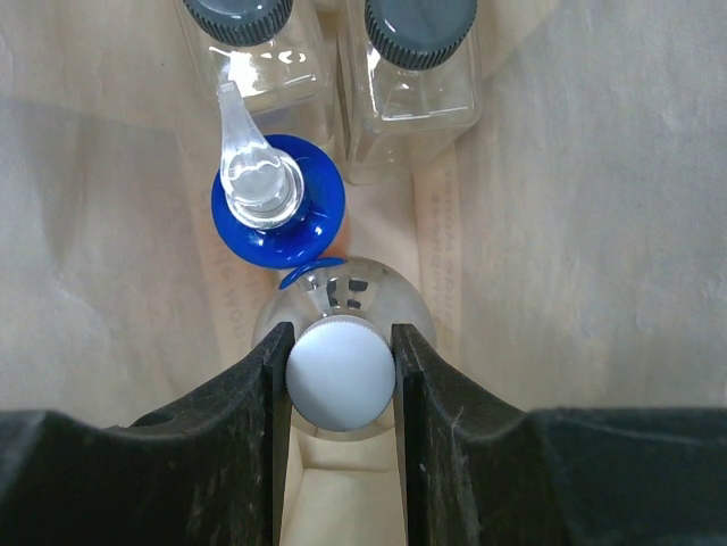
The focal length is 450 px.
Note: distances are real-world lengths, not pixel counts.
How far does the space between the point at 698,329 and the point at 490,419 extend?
56 millimetres

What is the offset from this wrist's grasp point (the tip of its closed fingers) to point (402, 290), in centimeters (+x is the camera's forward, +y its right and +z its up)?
(3.2, 2.2, 1.2)

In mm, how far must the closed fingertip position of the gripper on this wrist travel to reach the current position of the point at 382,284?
34

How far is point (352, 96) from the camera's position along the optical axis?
16.5cm

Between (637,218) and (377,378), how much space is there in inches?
3.10

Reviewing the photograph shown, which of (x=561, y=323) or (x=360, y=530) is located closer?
(x=561, y=323)

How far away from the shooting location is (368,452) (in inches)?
12.61

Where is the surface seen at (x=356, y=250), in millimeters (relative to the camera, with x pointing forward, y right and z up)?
(318, -7, 17)

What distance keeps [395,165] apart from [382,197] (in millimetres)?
69

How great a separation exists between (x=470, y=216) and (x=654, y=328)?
0.419ft

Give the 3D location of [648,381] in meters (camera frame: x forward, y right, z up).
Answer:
(0.107, 0.068, -0.026)

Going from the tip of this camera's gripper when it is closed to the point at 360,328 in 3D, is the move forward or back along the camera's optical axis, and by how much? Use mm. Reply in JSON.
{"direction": "back", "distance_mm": 29}

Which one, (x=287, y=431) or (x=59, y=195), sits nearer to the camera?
(x=287, y=431)

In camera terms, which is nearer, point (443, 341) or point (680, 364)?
point (680, 364)

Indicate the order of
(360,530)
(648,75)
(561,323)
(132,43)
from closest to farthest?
(648,75), (561,323), (132,43), (360,530)

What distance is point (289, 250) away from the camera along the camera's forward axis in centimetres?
17.7

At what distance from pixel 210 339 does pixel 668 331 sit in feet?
0.715

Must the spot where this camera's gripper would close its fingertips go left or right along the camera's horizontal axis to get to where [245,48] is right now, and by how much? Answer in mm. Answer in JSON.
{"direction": "left", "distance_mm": 33}

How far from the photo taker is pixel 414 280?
320 mm

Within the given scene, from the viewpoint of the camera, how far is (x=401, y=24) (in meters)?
0.139

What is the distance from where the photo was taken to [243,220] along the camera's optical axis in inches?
6.16

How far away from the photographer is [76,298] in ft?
0.565

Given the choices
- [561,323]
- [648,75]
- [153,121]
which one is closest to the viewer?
[648,75]

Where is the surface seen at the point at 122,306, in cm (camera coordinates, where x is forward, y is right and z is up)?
(19.7, -10.8, -1.4)

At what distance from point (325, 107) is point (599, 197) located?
10.7cm

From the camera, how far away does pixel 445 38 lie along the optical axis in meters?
0.140

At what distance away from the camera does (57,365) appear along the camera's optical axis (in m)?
0.159
